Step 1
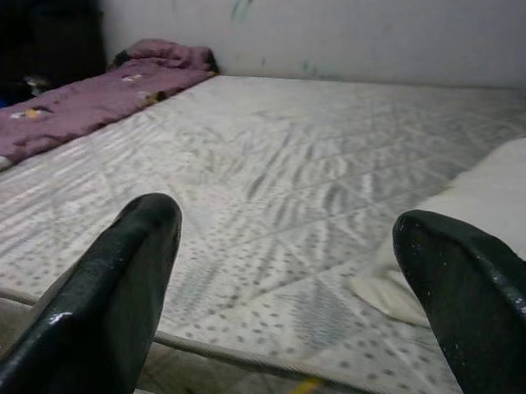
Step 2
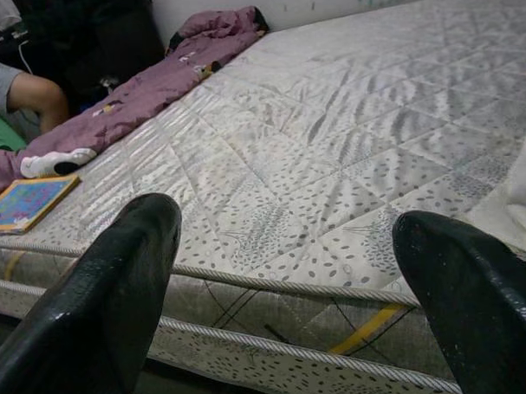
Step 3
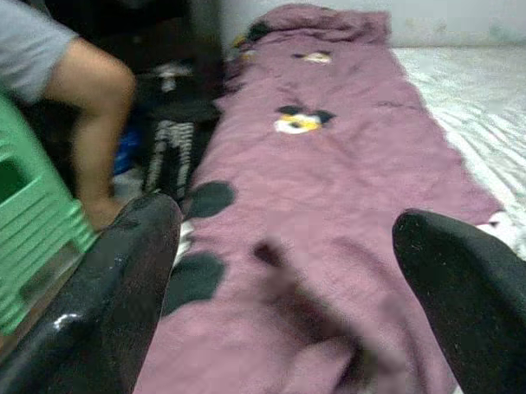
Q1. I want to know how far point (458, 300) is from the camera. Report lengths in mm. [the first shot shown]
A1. about 73 millimeters

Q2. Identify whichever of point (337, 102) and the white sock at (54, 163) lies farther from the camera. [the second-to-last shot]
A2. the white sock at (54, 163)

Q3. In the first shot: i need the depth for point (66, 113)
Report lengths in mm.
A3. about 1046 millimeters

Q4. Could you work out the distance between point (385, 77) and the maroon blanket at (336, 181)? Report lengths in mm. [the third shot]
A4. about 522 millimeters

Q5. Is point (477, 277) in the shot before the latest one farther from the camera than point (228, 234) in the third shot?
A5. no

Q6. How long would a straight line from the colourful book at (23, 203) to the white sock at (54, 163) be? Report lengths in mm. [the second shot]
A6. about 120 millimeters

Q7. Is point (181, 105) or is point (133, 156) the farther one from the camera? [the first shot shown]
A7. point (181, 105)

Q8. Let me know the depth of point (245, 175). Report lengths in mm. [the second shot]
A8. about 569 millimeters

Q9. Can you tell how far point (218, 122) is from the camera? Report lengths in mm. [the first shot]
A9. about 1013 millimeters

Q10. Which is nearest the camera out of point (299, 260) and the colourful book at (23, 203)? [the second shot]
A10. point (299, 260)

